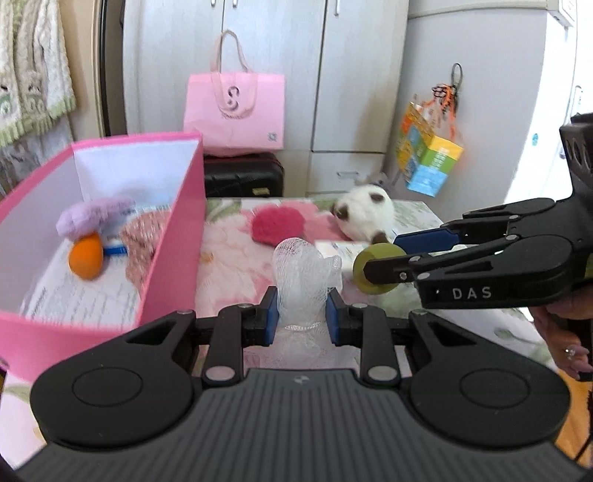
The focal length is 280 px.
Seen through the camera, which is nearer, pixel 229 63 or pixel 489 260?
pixel 489 260

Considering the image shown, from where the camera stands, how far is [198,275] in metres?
0.273

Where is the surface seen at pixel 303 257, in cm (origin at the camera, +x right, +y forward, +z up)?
(0.2, 15.5, -1.6)

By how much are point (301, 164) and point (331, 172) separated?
137 mm

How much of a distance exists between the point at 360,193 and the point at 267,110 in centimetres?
61.1

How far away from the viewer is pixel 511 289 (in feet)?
0.305

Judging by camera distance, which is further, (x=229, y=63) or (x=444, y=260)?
(x=229, y=63)

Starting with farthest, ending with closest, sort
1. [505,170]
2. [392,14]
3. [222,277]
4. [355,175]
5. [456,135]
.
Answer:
[355,175], [392,14], [456,135], [505,170], [222,277]

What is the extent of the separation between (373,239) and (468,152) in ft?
1.974

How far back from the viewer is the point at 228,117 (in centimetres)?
78.6

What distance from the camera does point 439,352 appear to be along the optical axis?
2.51 inches

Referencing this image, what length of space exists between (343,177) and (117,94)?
1.054 meters

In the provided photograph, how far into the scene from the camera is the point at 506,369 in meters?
0.050

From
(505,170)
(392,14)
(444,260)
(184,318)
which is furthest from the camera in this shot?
(392,14)

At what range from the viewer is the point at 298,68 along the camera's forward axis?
0.861 meters

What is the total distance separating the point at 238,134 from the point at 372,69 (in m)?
0.584

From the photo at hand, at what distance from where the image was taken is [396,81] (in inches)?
38.00

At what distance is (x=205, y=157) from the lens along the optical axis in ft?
2.790

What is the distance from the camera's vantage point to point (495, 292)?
99 millimetres

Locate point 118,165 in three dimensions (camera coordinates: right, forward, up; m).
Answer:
(-0.243, 0.310, 0.086)

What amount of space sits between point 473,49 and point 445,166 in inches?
15.48

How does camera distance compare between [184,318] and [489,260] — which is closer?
[184,318]

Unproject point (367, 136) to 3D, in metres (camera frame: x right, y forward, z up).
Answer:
(0.288, 1.088, 0.386)
